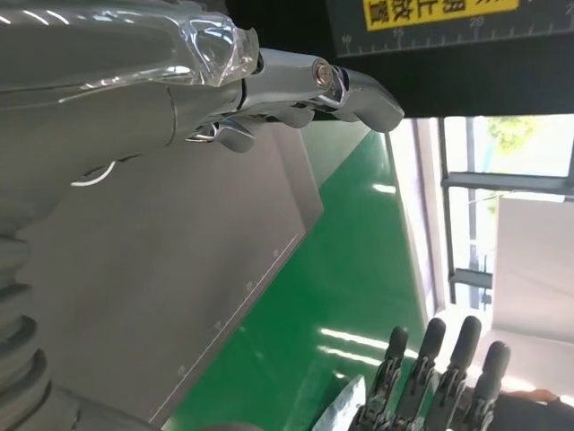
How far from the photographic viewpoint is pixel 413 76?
0.892 feet

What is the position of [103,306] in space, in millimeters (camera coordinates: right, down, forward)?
(-122, 61, 261)

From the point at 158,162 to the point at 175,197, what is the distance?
0.031 m

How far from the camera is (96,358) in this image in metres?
0.257

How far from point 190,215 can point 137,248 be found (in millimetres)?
53

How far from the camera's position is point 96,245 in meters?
0.254

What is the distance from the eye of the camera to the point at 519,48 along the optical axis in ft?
0.739

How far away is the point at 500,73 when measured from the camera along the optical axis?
239mm

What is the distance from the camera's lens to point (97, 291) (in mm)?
256

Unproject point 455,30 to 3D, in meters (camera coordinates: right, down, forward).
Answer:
(0.106, -0.116, 0.238)

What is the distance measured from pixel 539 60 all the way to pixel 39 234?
1.014ft

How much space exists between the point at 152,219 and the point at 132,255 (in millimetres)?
30

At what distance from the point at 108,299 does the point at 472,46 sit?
289 millimetres

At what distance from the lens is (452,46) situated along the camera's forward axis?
245 millimetres

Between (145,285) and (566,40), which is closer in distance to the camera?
(566,40)

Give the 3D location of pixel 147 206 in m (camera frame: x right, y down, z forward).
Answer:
(-0.102, -0.006, 0.286)

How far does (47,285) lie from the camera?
8.99 inches

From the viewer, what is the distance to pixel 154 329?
29.8cm

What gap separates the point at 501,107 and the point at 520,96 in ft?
0.043
